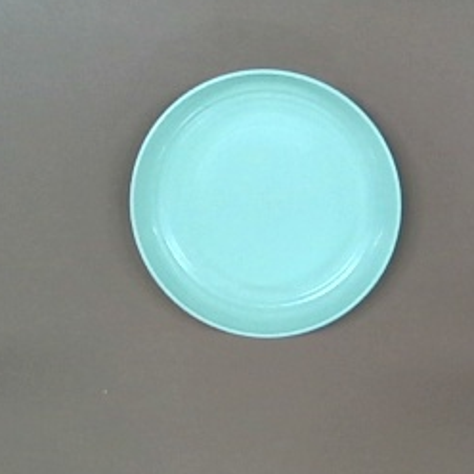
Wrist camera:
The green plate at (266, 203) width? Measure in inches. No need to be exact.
About 8in
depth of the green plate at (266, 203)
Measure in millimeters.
About 562mm
